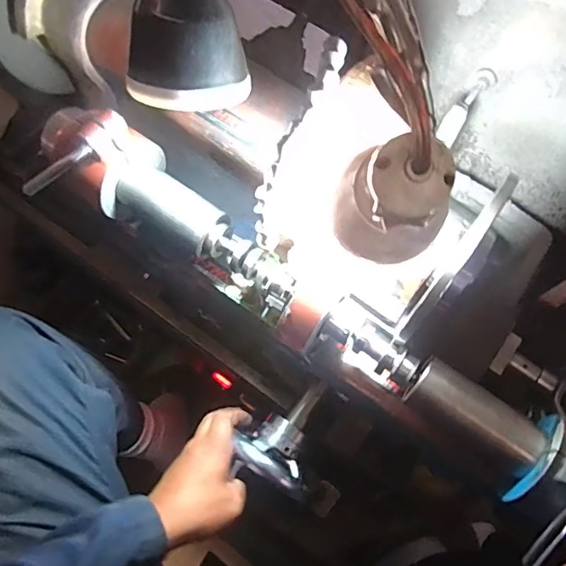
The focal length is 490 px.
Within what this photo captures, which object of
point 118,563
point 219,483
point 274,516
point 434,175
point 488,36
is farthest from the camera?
point 274,516

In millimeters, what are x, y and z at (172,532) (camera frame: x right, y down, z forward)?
(-96, 218, 421)

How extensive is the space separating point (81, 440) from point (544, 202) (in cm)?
66.6

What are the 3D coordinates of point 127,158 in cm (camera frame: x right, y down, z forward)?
(-14.0, -11.2, 45.7)

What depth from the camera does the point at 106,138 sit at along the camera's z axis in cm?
43.8

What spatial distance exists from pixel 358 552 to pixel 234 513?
471 millimetres

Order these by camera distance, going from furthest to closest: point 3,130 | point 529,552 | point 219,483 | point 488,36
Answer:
point 3,130 > point 488,36 > point 219,483 > point 529,552

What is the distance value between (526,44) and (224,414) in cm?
51.4

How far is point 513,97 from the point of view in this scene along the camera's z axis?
0.58 metres

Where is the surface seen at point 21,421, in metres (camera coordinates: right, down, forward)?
(-0.250, 0.135, 0.477)

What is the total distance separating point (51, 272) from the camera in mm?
965

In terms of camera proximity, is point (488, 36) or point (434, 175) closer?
point (434, 175)

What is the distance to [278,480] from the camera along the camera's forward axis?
49.8 cm

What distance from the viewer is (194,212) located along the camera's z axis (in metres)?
0.45

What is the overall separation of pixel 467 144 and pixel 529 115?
4.30 inches

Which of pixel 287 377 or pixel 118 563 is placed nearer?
pixel 118 563

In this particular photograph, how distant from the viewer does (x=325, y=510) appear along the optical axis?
0.86 m

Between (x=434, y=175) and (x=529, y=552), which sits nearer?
(x=434, y=175)

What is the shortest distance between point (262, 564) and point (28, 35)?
85.5 cm

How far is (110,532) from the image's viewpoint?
40.3cm

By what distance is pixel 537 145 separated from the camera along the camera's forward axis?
611mm

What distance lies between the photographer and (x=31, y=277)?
96.1 cm

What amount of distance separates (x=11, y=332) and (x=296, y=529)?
611 mm
